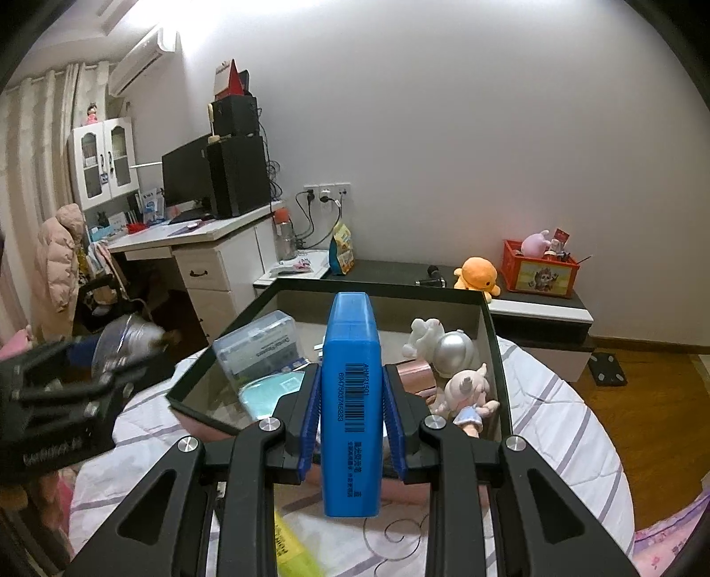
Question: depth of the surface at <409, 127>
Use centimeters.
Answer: 98.9 cm.

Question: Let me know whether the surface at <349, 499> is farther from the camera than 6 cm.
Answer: Yes.

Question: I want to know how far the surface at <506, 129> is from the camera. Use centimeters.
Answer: 84.9 cm.

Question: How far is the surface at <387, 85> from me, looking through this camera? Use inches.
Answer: 35.7 in.

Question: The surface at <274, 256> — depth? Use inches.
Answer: 52.3 in.

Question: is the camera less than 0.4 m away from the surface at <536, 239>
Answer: No.

